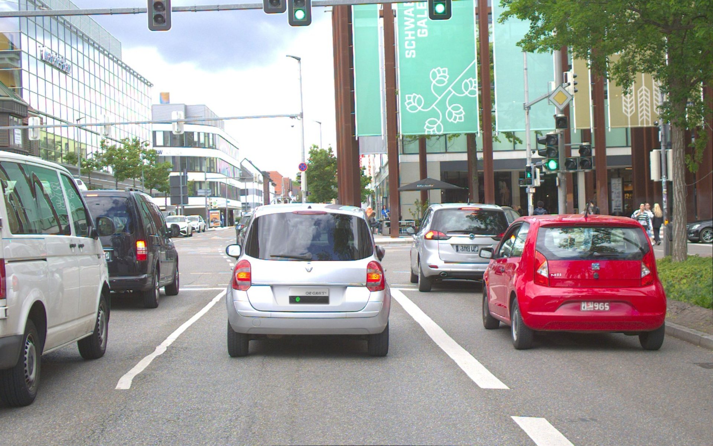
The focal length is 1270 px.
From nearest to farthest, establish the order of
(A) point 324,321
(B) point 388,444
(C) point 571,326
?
(B) point 388,444 < (A) point 324,321 < (C) point 571,326

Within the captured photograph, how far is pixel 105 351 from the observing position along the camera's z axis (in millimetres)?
12433

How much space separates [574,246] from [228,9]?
14.7 meters

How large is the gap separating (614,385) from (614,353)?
268 centimetres

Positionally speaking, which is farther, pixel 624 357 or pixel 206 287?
pixel 206 287

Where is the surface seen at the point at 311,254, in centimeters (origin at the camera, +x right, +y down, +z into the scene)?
(-42, 35, 1239)

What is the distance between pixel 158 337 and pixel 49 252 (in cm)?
527

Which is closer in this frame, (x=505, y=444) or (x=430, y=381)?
(x=505, y=444)

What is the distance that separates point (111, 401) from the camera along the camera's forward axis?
33.1 ft

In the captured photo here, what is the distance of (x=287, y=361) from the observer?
504 inches

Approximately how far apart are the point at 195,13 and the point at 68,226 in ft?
57.4

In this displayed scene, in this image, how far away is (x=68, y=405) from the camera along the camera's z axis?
996cm

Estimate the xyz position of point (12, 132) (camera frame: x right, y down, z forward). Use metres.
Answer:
(-17.67, -4.43, 65.78)

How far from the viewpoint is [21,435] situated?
8.60 meters

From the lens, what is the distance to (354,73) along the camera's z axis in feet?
190

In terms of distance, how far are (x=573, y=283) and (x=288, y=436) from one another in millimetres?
5557

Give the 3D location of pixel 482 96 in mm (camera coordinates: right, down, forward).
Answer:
(5868, -5562, 58173)

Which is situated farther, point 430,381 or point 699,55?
point 699,55

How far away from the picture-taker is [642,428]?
8.97m

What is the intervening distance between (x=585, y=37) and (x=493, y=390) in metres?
10.5

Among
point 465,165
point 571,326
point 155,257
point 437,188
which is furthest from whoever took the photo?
point 465,165

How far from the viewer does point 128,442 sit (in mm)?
8213

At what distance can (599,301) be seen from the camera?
517 inches
